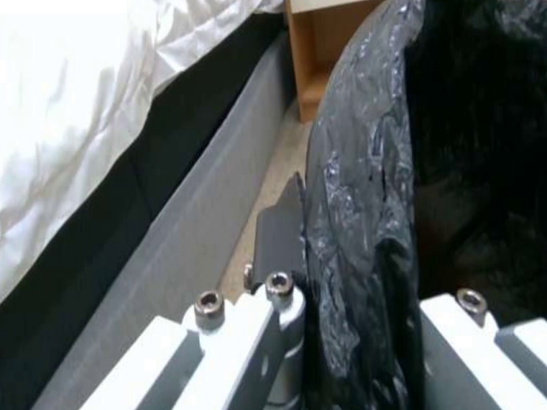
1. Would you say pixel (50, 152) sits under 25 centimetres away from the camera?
no
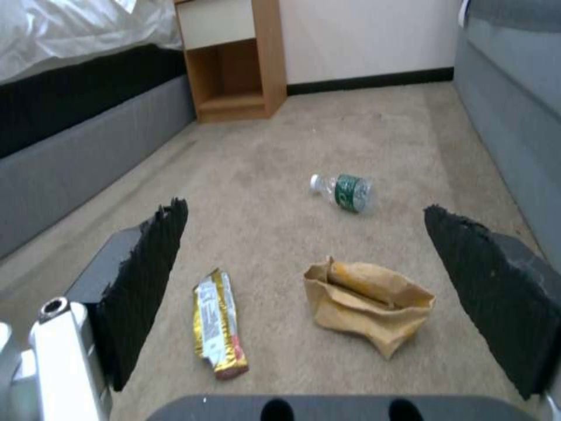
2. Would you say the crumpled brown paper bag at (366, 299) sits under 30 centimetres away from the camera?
no
